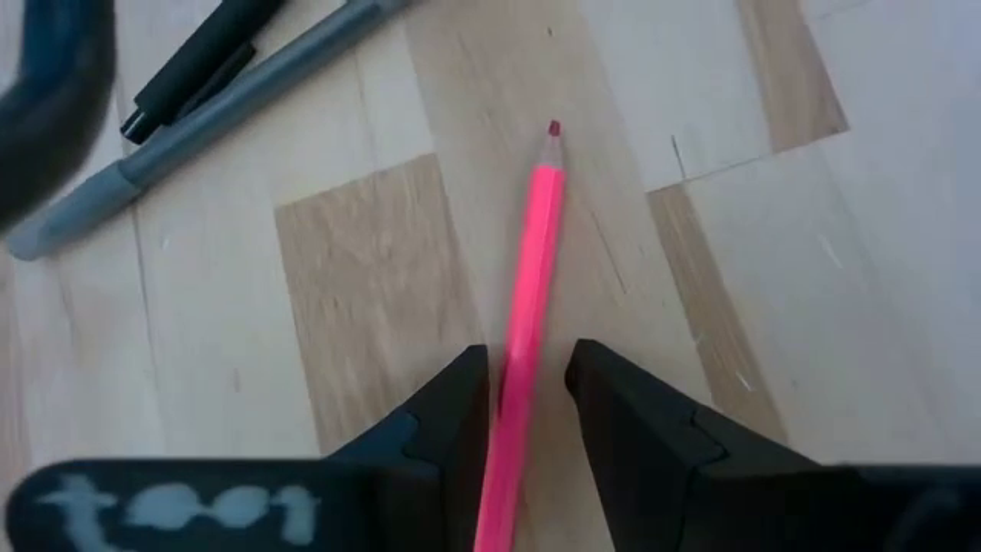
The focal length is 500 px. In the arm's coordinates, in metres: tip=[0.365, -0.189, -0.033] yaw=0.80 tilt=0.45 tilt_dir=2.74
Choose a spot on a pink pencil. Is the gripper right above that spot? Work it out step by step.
Pink pencil: pixel (524, 308)
Where the gripper would land: (540, 368)
Gap right in the picture ≈ 0.000 m
Gap up in the picture ≈ 0.013 m
Picture right, in the arm's axes = (cos(yaw), sin(yaw)) = (cos(0.80), sin(0.80)) = (0.697, 0.717)
Picture up, in the arm's axes = (-sin(yaw), cos(yaw)) = (-0.717, 0.697)
Move = gap right × picture right + gap up × picture up = 0.000 × (0.697, 0.717) + 0.013 × (-0.717, 0.697) = (-0.009, 0.009) m
Target = tip + move = (0.365, -0.189) + (-0.009, 0.009) = (0.356, -0.180) m
Length of the move = √((-0.009)² + 0.009²) = 0.013 m
Lined up (within 0.02 m)? 0.013 < 0.02, so yes
